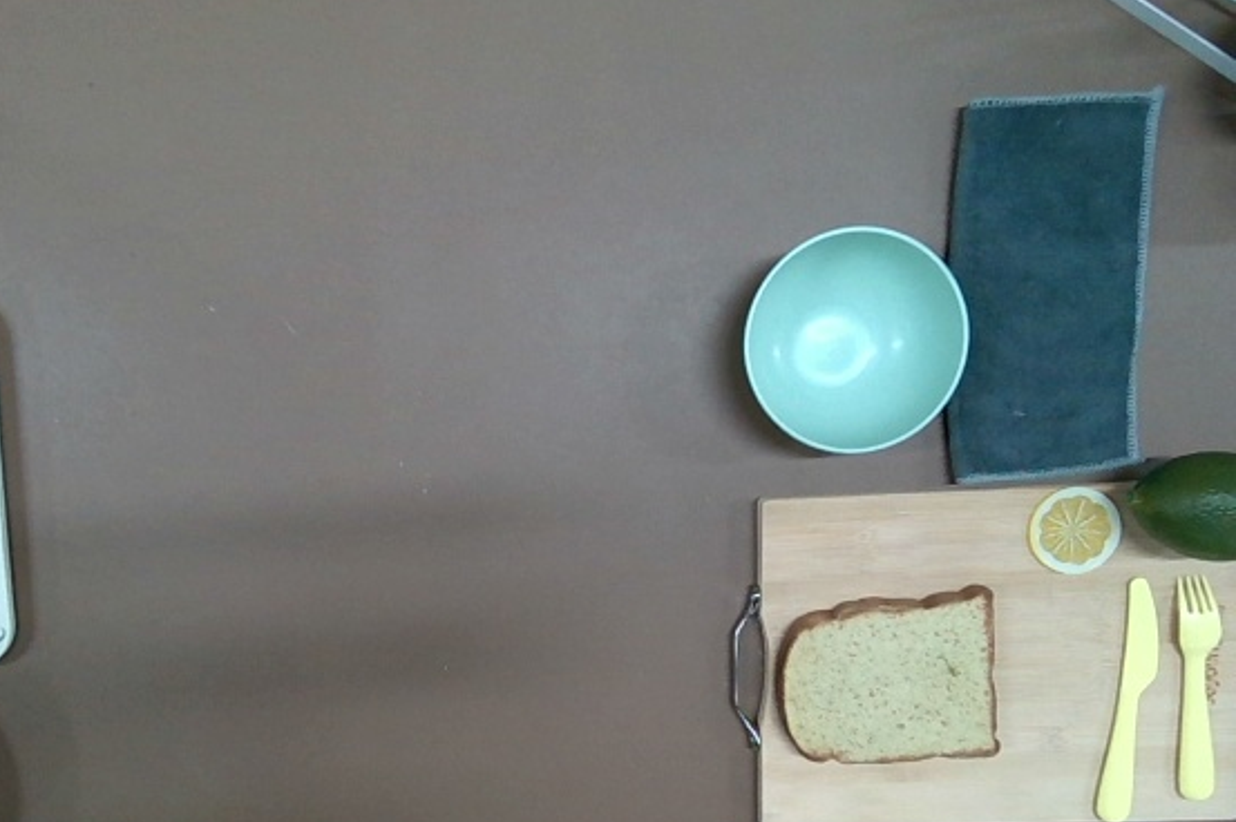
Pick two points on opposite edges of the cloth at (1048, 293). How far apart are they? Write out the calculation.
Real span ≈ 23.7 cm
Endpoints: (1038, 476), (1059, 97)
Span in the image = √((1059 − 1038)² + (476 − 97)²) = 380 px
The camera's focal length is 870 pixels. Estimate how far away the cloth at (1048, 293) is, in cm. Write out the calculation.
Depth = focal length × real span / span in the image = 870 × 23.7 / 380 = 54.3 cm
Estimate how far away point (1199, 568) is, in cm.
56.9
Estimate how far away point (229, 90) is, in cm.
55.6
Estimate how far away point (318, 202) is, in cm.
56.4
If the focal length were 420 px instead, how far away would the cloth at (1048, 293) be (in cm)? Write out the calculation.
Depth = focal length × real span / span in the image = 420 × 23.7 / 380 = 26.2 cm
